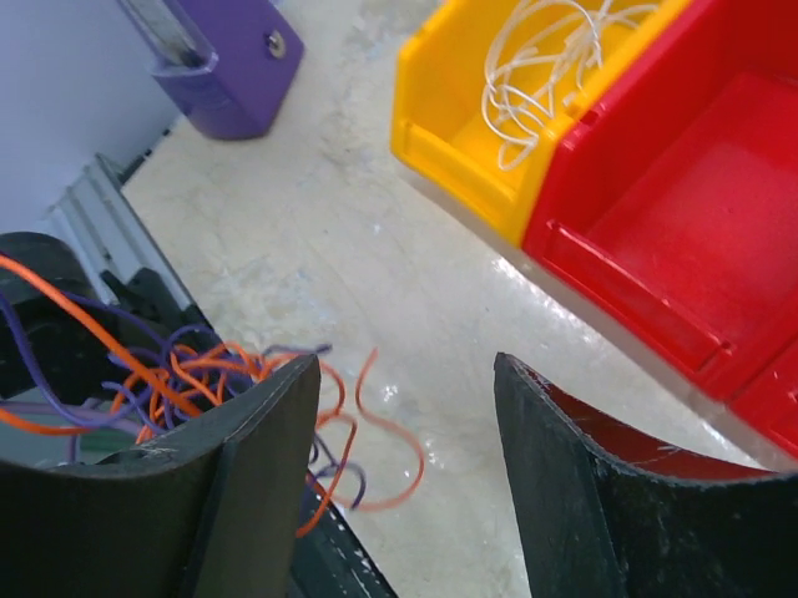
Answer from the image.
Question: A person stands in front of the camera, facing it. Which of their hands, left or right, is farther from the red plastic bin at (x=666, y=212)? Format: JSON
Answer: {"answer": "right"}

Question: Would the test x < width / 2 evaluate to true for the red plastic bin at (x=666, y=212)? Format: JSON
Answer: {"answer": "no"}

